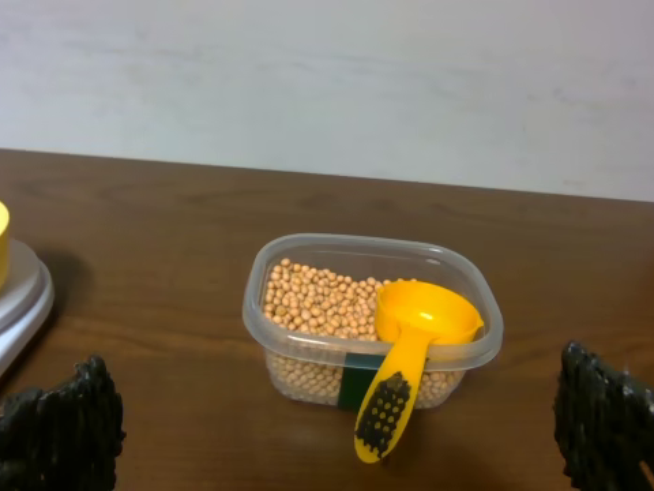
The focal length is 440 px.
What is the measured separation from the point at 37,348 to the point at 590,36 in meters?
0.677

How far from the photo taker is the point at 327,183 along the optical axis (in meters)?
0.604

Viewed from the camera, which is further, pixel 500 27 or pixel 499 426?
pixel 500 27

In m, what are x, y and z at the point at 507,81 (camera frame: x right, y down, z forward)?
(0.236, -0.215, 0.573)

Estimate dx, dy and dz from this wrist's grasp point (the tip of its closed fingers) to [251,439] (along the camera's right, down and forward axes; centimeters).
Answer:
(-4.6, 8.4, 17.5)

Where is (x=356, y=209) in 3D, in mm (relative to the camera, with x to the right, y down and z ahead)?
(37, -45, 549)

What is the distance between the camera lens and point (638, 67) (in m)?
0.571

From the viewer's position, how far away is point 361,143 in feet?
1.995

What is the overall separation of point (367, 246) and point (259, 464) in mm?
164

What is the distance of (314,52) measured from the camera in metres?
0.544

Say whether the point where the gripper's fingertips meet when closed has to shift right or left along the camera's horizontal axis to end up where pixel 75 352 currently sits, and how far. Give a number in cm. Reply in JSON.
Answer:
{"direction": "left", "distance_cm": 17.8}

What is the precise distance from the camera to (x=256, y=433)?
27.3 cm

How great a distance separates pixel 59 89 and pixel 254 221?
1.024 ft

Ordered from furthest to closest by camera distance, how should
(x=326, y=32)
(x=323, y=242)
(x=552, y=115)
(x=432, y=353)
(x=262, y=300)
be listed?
(x=552, y=115)
(x=326, y=32)
(x=323, y=242)
(x=262, y=300)
(x=432, y=353)

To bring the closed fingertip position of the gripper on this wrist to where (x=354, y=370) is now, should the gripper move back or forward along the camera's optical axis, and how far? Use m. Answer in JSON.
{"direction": "forward", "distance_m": 0.157}

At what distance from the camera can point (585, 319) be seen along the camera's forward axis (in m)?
0.404

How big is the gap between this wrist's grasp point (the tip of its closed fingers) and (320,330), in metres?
0.190

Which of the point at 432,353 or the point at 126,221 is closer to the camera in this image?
the point at 432,353

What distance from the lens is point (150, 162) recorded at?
0.600 m

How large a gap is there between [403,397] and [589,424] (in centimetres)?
13.2

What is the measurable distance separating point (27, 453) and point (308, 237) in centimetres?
26.4

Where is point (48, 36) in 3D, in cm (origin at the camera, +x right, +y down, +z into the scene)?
(-33.1, -24.9, 52.0)

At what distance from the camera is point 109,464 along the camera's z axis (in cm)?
9.8

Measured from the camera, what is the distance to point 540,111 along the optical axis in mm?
596

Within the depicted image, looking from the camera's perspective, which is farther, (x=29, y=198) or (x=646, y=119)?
(x=646, y=119)

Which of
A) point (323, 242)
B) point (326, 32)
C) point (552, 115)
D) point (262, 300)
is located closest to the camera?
point (262, 300)

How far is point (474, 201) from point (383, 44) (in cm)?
23.8
